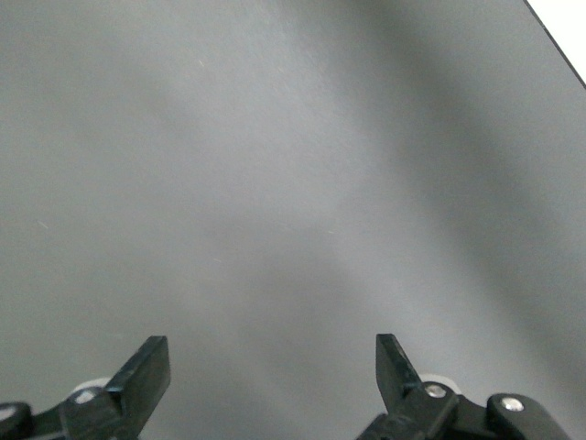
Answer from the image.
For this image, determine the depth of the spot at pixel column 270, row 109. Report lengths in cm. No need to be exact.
39 centimetres, roughly.

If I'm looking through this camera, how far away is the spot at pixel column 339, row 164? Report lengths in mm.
It's roughly 391 millimetres from the lens.

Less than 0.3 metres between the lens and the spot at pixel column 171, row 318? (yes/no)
No

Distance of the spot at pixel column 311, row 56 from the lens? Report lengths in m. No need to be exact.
0.37 metres from the camera.

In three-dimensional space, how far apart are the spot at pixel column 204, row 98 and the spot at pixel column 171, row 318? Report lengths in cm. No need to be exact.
I get 26 centimetres.

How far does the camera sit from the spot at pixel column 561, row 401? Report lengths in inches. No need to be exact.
Depth: 17 inches.

